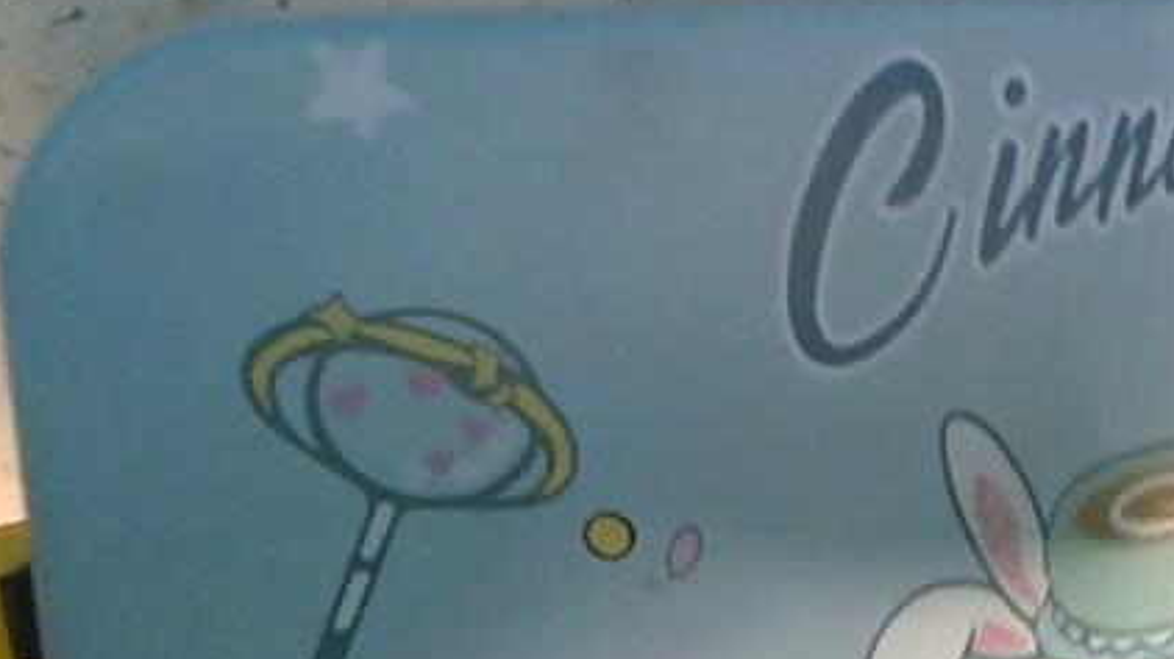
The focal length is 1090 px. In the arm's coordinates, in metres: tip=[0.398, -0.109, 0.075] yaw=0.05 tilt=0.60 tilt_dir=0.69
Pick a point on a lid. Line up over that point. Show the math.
Lid: at (602, 271)
Going straight down, the gripper lands at: (668, 579)
Gap right in the picture ≈ -0.012 m
Gap up in the picture ≈ 0.031 m
Picture right, in the arm's axes = (cos(yaw), sin(yaw)) = (cos(0.05), sin(0.05)) = (0.999, 0.050)
Picture up, in the arm's axes = (-sin(yaw), cos(yaw)) = (-0.050, 0.999)
Move = gap right × picture right + gap up × picture up = -0.012 × (0.999, 0.050) + 0.031 × (-0.050, 0.999) = (-0.014, 0.030) m
Goal = tip + move = (0.398, -0.109) + (-0.014, 0.030) = (0.384, -0.079) m
Length of the move = √((-0.014)² + 0.030²) = 0.033 m
Lined up before moving (within 0.02 m)? 0.033 ≥ 0.02, so no
